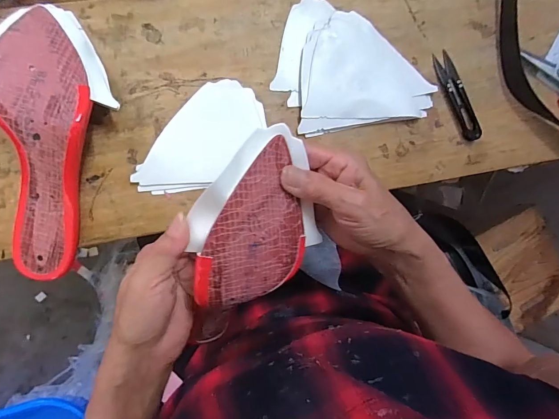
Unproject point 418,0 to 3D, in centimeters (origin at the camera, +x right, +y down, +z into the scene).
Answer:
(15.7, -23.7, 40.2)

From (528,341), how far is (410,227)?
931 mm

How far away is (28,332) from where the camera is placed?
95.1 centimetres

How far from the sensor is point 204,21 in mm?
360

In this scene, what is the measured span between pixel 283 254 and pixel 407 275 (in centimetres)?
11.4

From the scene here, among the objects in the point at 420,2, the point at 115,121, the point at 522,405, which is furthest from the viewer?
the point at 420,2

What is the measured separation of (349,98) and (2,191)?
0.360 m

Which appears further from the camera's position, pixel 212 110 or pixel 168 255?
pixel 212 110

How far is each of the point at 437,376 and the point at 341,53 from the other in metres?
0.314

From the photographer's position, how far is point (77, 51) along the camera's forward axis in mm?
312

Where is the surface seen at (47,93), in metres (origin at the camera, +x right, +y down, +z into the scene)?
(-0.195, -0.097, 0.287)

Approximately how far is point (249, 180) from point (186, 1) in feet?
0.765

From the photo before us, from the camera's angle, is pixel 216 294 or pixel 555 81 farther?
pixel 555 81

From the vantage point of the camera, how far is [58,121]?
28.3 centimetres

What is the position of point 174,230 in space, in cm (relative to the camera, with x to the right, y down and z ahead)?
(-7.9, 1.5, 25.9)

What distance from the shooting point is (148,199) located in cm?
34.8

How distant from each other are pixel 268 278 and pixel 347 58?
0.251m

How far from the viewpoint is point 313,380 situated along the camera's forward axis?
0.205 m

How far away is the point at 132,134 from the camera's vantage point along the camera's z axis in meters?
0.349

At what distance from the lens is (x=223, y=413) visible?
0.688ft

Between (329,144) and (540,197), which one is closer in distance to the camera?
(329,144)

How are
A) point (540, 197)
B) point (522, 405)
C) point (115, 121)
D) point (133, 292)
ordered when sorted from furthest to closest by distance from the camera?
point (540, 197), point (115, 121), point (133, 292), point (522, 405)

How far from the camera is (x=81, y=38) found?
12.88 inches
